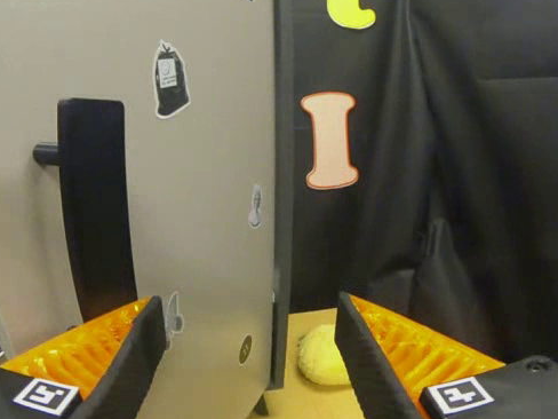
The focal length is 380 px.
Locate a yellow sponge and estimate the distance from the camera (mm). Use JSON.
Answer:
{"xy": [323, 358], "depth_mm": 623}

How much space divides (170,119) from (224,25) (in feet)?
0.401

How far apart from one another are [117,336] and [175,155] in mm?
142

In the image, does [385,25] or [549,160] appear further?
[385,25]

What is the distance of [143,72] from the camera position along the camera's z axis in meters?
0.182

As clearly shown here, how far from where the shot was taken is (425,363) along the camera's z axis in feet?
0.333

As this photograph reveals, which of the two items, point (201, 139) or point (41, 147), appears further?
point (201, 139)

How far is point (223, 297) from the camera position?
0.317 metres

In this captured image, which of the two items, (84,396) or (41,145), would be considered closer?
(84,396)

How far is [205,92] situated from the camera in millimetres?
251

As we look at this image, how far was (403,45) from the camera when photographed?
0.997 m

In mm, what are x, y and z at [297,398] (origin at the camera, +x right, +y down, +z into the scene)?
(41, 399, 589)

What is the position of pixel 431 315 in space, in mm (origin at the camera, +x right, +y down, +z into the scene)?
(462, 381, 1009)

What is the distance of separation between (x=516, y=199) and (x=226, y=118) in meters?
0.784

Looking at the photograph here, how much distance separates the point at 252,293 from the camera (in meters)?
0.386

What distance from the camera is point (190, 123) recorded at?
0.777ft

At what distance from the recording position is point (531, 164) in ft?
2.302

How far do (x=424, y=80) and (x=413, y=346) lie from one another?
108.6 centimetres
